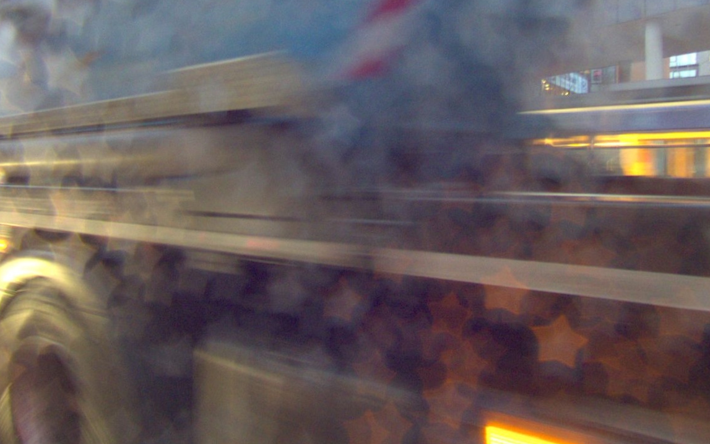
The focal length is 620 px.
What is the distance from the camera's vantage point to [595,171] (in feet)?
5.76

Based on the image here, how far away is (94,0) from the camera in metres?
2.62

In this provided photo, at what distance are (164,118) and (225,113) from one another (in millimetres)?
195

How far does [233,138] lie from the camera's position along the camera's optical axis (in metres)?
1.82

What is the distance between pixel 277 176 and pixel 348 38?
0.56 meters

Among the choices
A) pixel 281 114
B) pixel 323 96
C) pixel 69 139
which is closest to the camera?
pixel 281 114

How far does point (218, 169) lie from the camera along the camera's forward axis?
1.75 m

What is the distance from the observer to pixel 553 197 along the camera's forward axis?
1708mm

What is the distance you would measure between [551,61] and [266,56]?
181cm

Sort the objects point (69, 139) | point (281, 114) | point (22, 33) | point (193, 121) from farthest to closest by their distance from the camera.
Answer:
point (22, 33)
point (69, 139)
point (281, 114)
point (193, 121)

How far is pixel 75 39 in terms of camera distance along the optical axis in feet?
8.94

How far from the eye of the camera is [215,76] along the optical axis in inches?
84.8

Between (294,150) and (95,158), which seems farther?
(294,150)

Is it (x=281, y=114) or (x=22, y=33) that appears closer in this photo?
(x=281, y=114)

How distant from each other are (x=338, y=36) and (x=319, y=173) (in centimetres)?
49

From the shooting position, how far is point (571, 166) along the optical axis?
189cm

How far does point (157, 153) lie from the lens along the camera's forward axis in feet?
6.47

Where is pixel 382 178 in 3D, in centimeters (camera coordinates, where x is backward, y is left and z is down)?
(-225, -10, -16)

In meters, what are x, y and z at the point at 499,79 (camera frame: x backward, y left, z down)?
(-3.29, -0.75, -0.73)

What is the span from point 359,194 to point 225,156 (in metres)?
0.75

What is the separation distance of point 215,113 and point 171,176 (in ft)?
0.84

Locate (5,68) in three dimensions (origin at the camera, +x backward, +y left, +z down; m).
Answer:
(-3.17, 1.92, -0.81)

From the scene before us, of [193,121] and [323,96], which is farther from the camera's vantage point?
[323,96]
